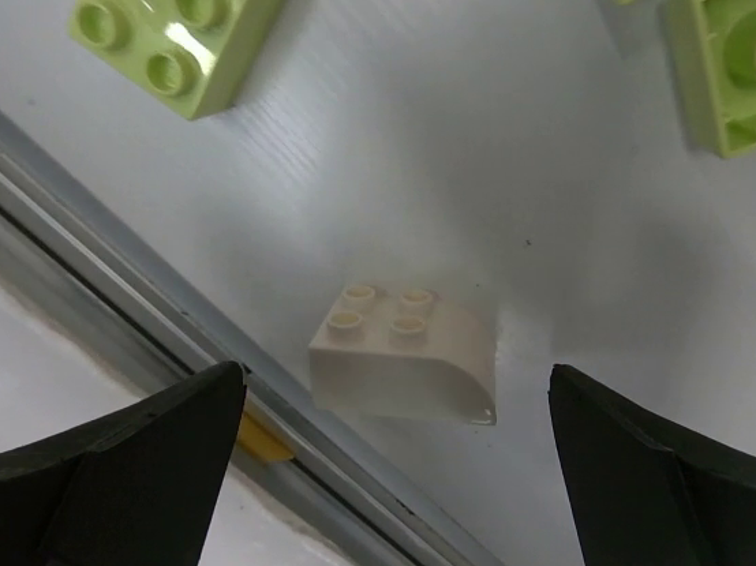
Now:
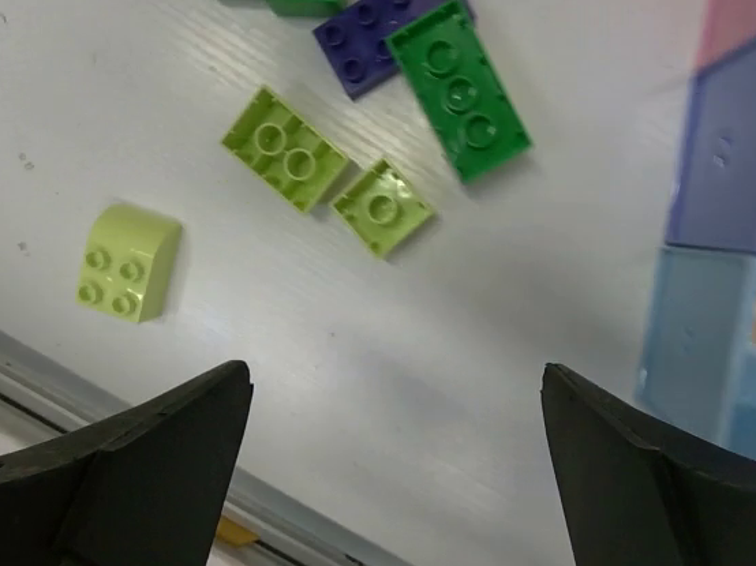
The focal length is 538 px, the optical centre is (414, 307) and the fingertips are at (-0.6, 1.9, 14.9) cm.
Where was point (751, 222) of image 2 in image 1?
out of view
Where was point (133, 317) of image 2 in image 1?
[184, 104]
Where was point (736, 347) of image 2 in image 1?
out of view
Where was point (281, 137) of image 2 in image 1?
out of view
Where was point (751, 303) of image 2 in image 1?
out of view
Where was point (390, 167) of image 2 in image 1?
out of view
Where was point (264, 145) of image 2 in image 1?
out of view
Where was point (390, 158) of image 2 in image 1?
out of view
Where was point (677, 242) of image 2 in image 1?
out of view
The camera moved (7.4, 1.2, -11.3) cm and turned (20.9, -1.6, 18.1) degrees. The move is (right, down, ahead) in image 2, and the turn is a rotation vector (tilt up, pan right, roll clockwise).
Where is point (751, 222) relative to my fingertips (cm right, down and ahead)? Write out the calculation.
Same point in image 1: out of view, so can't triangulate
Estimated depth ≈ 17.4 cm
Right of the camera = (x − centre x) × depth / focal length = (751 − 414) × 17.4 / 538 = 10.9 cm
Down from the camera = (y − centre y) × depth / focal length = (222 − 307) × 17.4 / 538 = -2.7 cm
Offset = (right, down, depth) − fingertips = (10.9, -2.7, 17.4) − (-0.6, 1.9, 14.9) = (11.5, -4.6, 2.5) cm
Between the fingers? no
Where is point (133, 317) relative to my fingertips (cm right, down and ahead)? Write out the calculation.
Same point in image 1: (184, 104)
Lens distortion: small
Corrected for the turn = (184, 104) rotated by (-20.9, 1.6, -18.1) degrees = (192, 380)
Disparity in y = 380 − 317 = 63 px
Pixels from centre = 380 − 307 = 73 px
Depth = (focal length × move down − pixels from centre × move ahead) / disparity = (538 × 1.2 − 73 × (-11.3)) / 63 = (645.6 − (-824.9)) / 63 = 1470.5 / 63 = 23.3 cm
Right of the camera = (x − centre x) × depth / focal length = (133 − 414) × 23.3 / 538 = -12.2 cm
Down from the camera = (y − centre y) × depth / focal length = (317 − 307) × 23.3 / 538 = 0.4 cm
Offset = (right, down, depth) − fingertips = (-12.2, 0.4, 23.3) − (-0.6, 1.9, 14.9) = (-11.6, -1.5, 8.4) cm
Between the fingers? no
